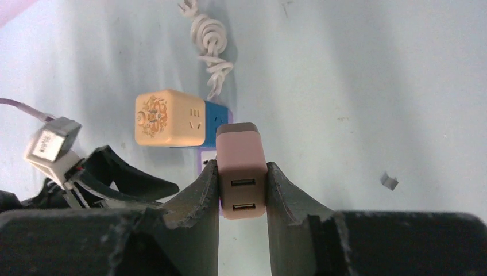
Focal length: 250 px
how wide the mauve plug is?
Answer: 1.0 inches
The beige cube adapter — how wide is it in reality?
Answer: 2.3 inches
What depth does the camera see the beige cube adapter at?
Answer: 9.7 inches
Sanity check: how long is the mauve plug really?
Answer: 2.2 inches
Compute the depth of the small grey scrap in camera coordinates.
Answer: 11.9 inches
